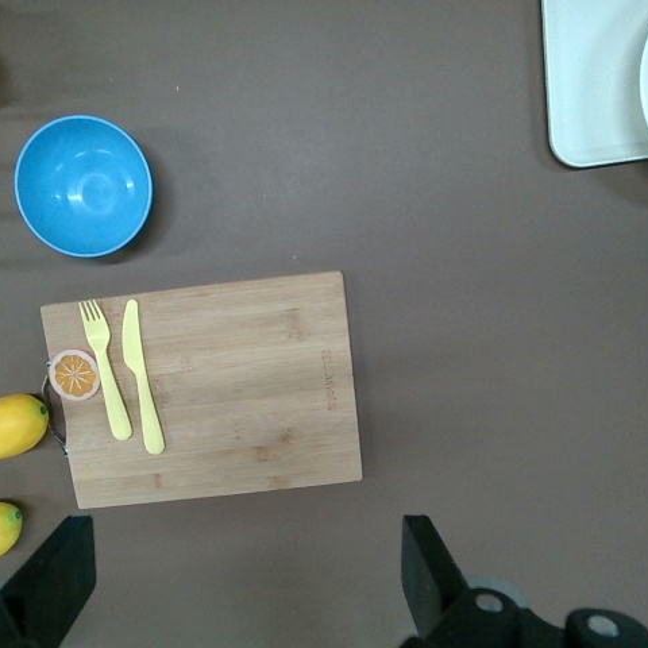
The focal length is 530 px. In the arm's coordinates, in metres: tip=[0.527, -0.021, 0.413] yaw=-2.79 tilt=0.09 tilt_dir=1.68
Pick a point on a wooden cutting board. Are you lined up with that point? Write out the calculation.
Wooden cutting board: pixel (249, 365)
Spot straight below the gripper: (281, 319)
Error right in the picture ≈ -0.036 m
Error up in the picture ≈ -0.050 m
Picture right, in the arm's axes = (cos(yaw), sin(yaw)) = (cos(-2.79), sin(-2.79)) = (-0.939, -0.344)
Picture up, in the arm's axes = (-sin(yaw), cos(yaw)) = (0.344, -0.939)
Move = error right × picture right + error up × picture up = -0.036 × (-0.939, -0.344) + (-0.050) × (0.344, -0.939) = (0.017, 0.059) m
New position = tip + move = (0.527, -0.021) + (0.017, 0.059) = (0.544, 0.038) m
Distance to move = √(0.017² + 0.059²) = 0.061 m
Lined up (within 0.02 m)? 0.061 ≥ 0.02, so no
